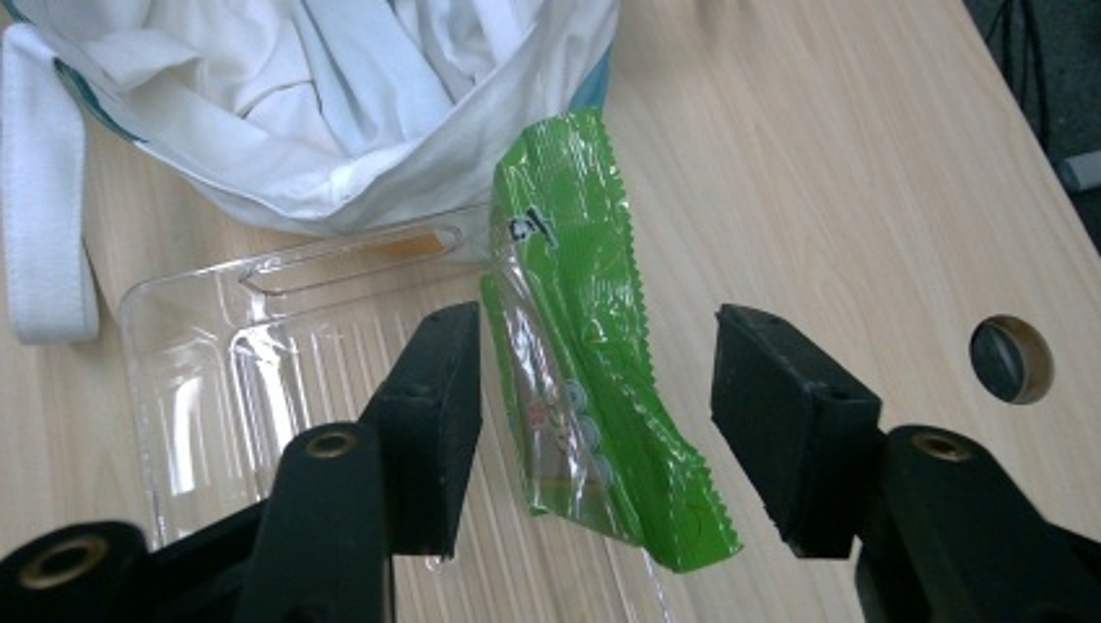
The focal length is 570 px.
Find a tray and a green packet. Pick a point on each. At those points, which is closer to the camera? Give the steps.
Tray: at (266, 336), depth: about 27.1 cm
Green packet: at (614, 473), depth: about 13.4 cm
Compare the depths: 13.4 < 27.1
Answer: green packet
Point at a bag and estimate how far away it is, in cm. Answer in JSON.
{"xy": [333, 110], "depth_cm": 28.2}
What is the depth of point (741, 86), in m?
0.328
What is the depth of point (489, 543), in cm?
25.9
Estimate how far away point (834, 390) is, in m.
0.073
